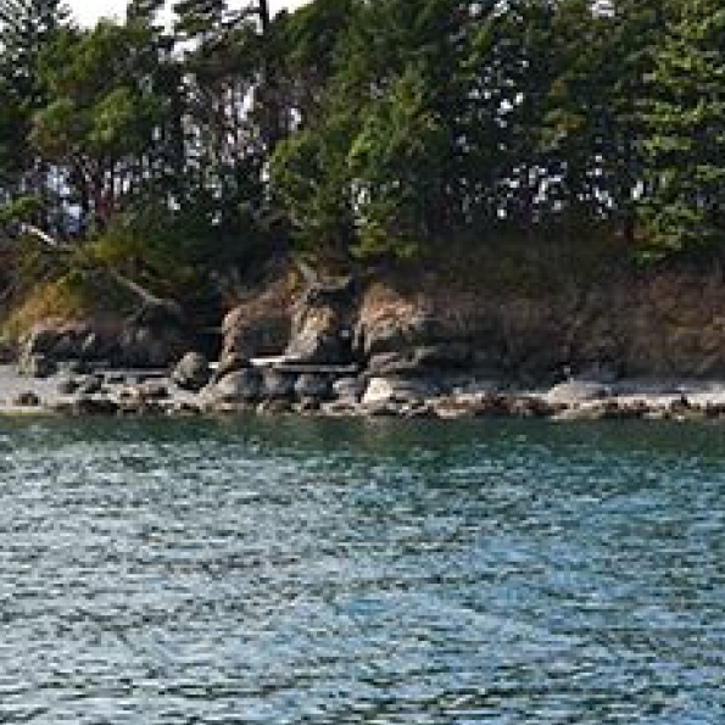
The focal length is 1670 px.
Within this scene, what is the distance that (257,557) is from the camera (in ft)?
101

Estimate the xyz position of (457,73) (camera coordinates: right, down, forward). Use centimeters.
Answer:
(398, -1209, 7003)

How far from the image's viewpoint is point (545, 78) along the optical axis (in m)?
71.6

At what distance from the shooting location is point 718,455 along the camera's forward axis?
160 ft

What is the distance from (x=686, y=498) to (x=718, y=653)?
1671cm

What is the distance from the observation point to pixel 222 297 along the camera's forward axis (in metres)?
76.4

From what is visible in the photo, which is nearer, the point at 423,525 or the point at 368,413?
the point at 423,525

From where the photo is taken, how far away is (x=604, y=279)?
70975 mm

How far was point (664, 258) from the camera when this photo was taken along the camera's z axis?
7077cm

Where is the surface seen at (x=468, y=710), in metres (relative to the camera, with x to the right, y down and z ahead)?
(1.23, 4.05, 19.57)

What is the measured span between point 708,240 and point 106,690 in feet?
173

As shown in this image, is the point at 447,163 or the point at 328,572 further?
the point at 447,163

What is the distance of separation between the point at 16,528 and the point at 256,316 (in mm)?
37411

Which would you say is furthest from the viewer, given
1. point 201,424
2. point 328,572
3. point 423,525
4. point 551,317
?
point 551,317

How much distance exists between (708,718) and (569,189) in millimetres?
56885

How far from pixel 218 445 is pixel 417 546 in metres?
20.5

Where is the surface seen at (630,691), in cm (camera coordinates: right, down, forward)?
(327, 401, 2059)

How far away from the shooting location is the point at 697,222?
6645 centimetres

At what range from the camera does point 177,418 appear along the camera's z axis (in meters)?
61.3

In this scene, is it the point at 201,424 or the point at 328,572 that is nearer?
the point at 328,572

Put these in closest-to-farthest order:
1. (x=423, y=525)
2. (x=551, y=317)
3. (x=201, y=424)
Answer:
1. (x=423, y=525)
2. (x=201, y=424)
3. (x=551, y=317)

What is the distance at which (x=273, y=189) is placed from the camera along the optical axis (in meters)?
74.5

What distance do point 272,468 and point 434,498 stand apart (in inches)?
296
